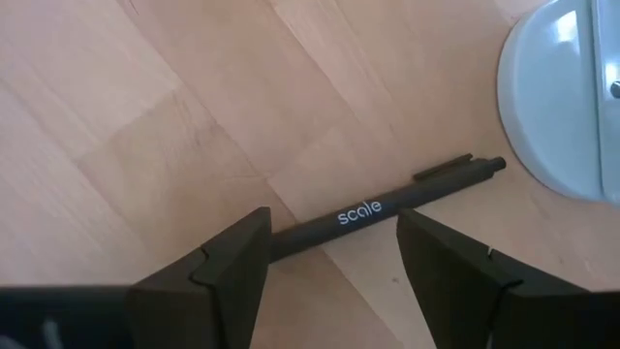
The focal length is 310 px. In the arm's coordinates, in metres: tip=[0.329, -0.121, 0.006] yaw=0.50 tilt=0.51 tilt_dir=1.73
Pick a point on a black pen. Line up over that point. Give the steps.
Black pen: at (387, 206)
Spot straight below the gripper: (332, 227)
Gap right in the picture ≈ 0.023 m
Gap up in the picture ≈ 0.008 m
Picture right, in the arm's axes = (cos(yaw), sin(yaw)) = (cos(0.50), sin(0.50)) = (0.878, 0.479)
Picture up, in the arm's axes = (-sin(yaw), cos(yaw)) = (-0.479, 0.878)
Move = gap right · picture right + gap up · picture up = 0.023 · (0.878, 0.479) + 0.008 · (-0.479, 0.878) = (0.016, 0.018) m
Goal = tip + move = (0.329, -0.121) + (0.016, 0.018) = (0.345, -0.103) m
Length of the move = √(0.016² + 0.018²) = 0.024 m
Lined up already (within 0.02 m)? 0.024 ≥ 0.02, so no
